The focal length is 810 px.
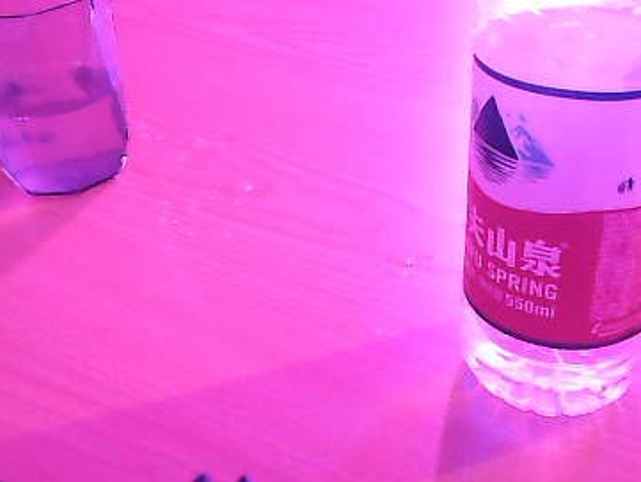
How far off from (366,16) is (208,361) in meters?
0.392

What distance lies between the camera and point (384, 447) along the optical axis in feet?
0.922

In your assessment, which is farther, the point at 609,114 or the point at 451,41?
the point at 451,41

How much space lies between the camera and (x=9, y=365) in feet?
1.063

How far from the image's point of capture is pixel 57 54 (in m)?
0.380

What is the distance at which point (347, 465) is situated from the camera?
0.275m

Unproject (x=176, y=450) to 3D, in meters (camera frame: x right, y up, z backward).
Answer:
(-0.050, -0.073, -0.284)

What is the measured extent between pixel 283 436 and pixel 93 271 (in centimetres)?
13.7

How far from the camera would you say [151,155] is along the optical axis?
46.1cm

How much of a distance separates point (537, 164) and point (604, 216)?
2.5cm

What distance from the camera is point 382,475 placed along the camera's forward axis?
0.271 metres

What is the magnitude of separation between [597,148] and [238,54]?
0.399 m

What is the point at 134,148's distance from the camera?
0.470 meters

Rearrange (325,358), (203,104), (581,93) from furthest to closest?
(203,104), (325,358), (581,93)

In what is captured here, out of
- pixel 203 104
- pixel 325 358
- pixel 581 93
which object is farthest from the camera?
pixel 203 104

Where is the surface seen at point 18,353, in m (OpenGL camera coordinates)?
(-0.123, -0.045, -0.330)

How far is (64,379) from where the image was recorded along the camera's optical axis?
0.316 m

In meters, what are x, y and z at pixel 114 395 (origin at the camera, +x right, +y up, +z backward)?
(-0.078, -0.058, -0.307)

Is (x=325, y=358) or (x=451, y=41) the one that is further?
(x=451, y=41)

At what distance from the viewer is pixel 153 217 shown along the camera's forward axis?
0.407 metres

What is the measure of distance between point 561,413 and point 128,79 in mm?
387

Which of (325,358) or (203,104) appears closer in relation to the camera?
(325,358)

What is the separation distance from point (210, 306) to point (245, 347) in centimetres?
3.2
